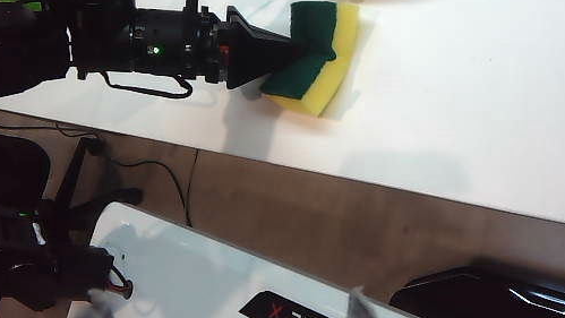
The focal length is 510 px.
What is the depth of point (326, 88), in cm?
44.3
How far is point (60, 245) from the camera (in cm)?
56.0
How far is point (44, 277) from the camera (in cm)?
50.6
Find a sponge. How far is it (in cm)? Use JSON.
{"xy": [302, 87], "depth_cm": 44.5}
